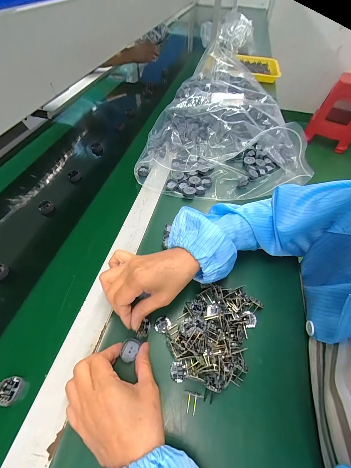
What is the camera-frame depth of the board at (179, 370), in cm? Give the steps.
Opposite edges: (178, 360), (178, 383)
Real span parallel to the image plane ≈ 3.1 cm
Span in the image = 383 - 360 = 23 px
Focal length ≈ 210 px
Depth = focal length · real span / span in the image = 210 · 3.1 / 23 = 28.3 cm
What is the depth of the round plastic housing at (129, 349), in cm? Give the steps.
Opposite edges: (134, 338), (124, 362)
Real span parallel to the image plane ≈ 3.6 cm
Span in the image = √((134 - 124)² + (362 - 338)²) = 26 px
Depth = focal length · real span / span in the image = 210 · 3.6 / 26 = 29.1 cm
